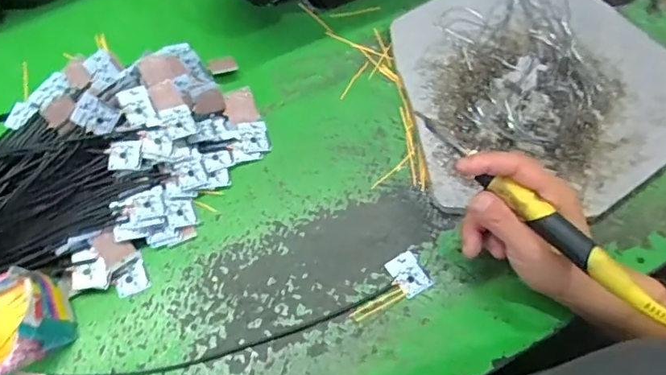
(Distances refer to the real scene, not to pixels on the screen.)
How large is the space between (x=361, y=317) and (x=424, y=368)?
0.191 feet

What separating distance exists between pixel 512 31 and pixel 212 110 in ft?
1.002

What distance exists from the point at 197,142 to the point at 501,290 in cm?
27.5

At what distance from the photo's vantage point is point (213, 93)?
46.2cm

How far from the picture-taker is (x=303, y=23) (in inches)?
21.08

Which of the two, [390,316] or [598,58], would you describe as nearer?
[390,316]

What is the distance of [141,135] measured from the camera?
420 mm

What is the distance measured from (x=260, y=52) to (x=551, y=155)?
0.281m

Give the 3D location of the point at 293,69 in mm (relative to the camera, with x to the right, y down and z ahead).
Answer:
(-40, -114, 511)

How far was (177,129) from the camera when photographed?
16.92 inches

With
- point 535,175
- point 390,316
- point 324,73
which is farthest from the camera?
point 324,73

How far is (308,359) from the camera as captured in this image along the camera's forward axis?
386mm

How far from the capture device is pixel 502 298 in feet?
1.382

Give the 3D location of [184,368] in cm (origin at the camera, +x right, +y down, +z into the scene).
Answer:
(-10.9, 13.3, 37.4)

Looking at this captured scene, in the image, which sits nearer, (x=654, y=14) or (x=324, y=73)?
(x=324, y=73)

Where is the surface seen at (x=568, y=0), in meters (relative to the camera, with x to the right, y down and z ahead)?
(0.236, -0.189, 0.563)

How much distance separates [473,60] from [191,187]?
0.292 meters

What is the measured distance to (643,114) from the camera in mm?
497

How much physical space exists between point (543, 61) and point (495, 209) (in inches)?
8.74

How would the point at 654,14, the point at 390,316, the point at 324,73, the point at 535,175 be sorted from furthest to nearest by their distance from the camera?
the point at 654,14, the point at 324,73, the point at 390,316, the point at 535,175

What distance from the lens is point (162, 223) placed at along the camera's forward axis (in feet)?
1.347

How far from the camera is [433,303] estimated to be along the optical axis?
0.415 m

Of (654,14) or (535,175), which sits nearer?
(535,175)
